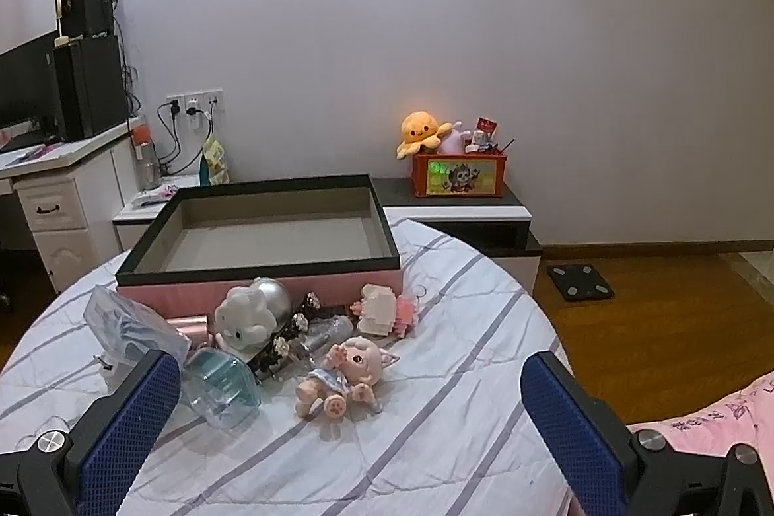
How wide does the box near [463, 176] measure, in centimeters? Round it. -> Roughly 15 cm.
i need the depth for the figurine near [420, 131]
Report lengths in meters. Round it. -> Looks like 1.36 m.
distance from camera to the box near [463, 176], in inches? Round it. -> Roughly 54 in.
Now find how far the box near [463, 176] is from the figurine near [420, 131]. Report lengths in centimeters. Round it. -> 22 cm
